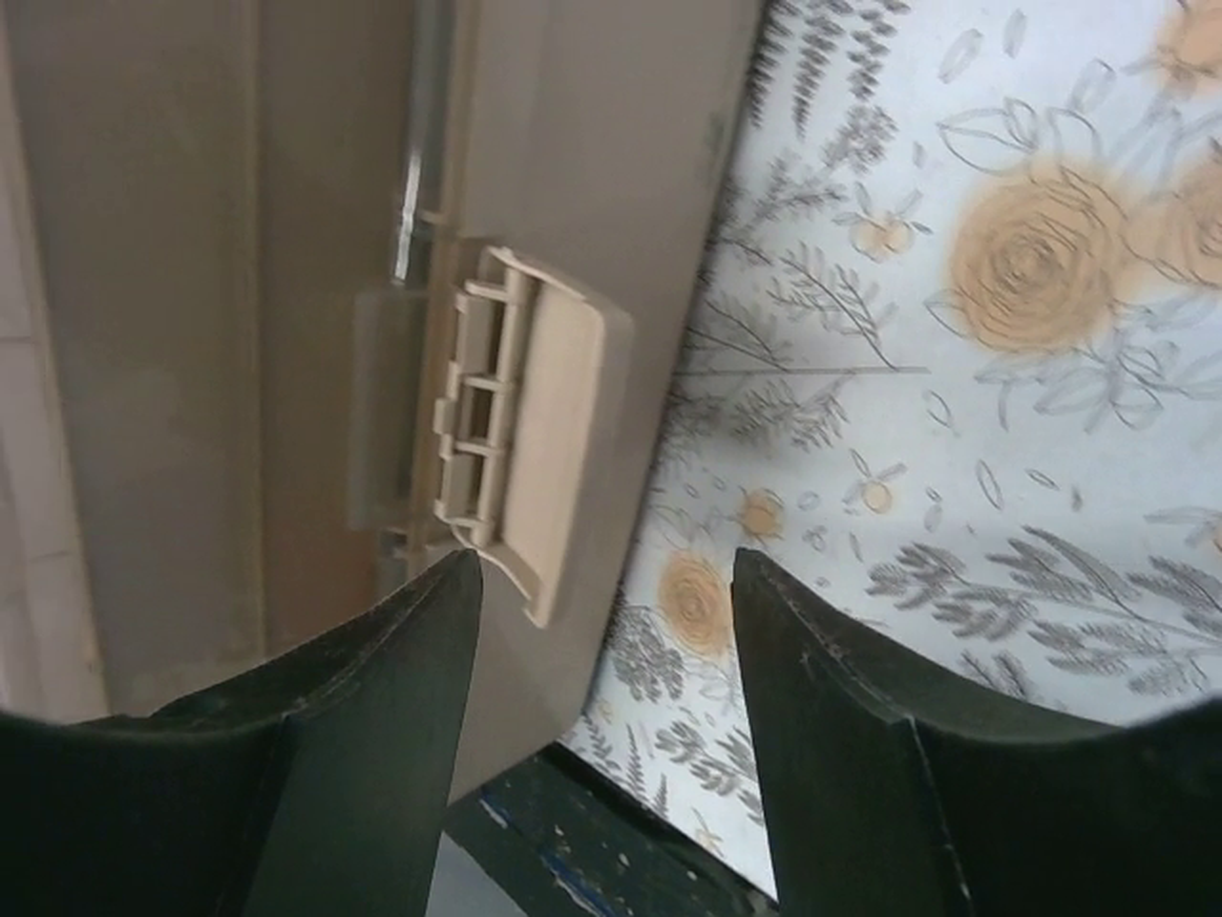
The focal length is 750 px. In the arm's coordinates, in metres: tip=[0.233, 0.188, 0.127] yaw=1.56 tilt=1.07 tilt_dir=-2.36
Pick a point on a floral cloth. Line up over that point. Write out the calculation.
Floral cloth: at (948, 392)
Spot straight below the gripper: (914, 486)
Error right in the picture ≈ 0.008 m
Error up in the picture ≈ 0.028 m
Picture right, in the arm's axes = (cos(yaw), sin(yaw)) = (cos(1.56), sin(1.56)) = (0.011, 1.000)
Picture up, in the arm's axes = (-sin(yaw), cos(yaw)) = (-1.000, 0.011)
Move = error right × picture right + error up × picture up = 0.008 × (0.011, 1.000) + 0.028 × (-1.000, 0.011) = (-0.028, 0.008) m
Target = tip + move = (0.233, 0.188) + (-0.028, 0.008) = (0.205, 0.196) m
Length of the move = √((-0.028)² + 0.008²) = 0.029 m
Lined up before the move (within 0.02 m)? 0.029 ≥ 0.02, so no
